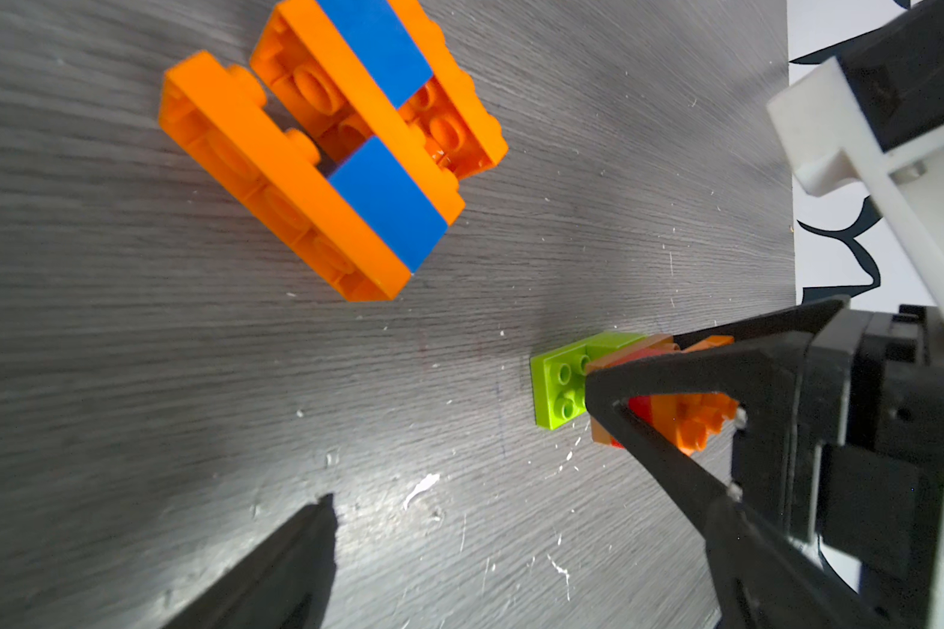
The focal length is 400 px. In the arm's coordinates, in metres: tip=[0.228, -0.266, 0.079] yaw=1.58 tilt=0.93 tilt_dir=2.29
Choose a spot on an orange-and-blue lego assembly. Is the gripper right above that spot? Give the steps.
Orange-and-blue lego assembly: at (354, 62)
Going straight down, the gripper lands at: (380, 467)
Offset right in the picture ≈ -0.028 m
Offset up in the picture ≈ 0.109 m
Picture right, in the arm's axes = (cos(yaw), sin(yaw)) = (cos(1.58), sin(1.58)) = (-0.009, 1.000)
Picture up, in the arm's axes = (-sin(yaw), cos(yaw)) = (-1.000, -0.009)
Move = offset right × picture right + offset up × picture up = -0.028 × (-0.009, 1.000) + 0.109 × (-1.000, -0.009) = (-0.109, -0.029) m
Goal = tip + move = (0.228, -0.266) + (-0.109, -0.029) = (0.119, -0.295) m
Length of the move = √((-0.109)² + (-0.029)²) = 0.113 m
Lined up (within 0.02 m)? 0.113 ≥ 0.02, so no
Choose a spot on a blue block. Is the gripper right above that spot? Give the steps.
Blue block: at (354, 4)
Going straight down, the gripper lands at: (380, 467)
Offset right in the picture ≈ -0.029 m
Offset up in the picture ≈ 0.124 m
Picture right, in the arm's axes = (cos(yaw), sin(yaw)) = (cos(1.58), sin(1.58)) = (-0.009, 1.000)
Picture up, in the arm's axes = (-sin(yaw), cos(yaw)) = (-1.000, -0.009)
Move = offset right × picture right + offset up × picture up = -0.029 × (-0.009, 1.000) + 0.124 × (-1.000, -0.009) = (-0.124, -0.030) m
Goal = tip + move = (0.228, -0.266) + (-0.124, -0.030) = (0.104, -0.296) m
Length of the move = √((-0.124)² + (-0.030)²) = 0.128 m
Lined up (within 0.02 m)? 0.128 ≥ 0.02, so no
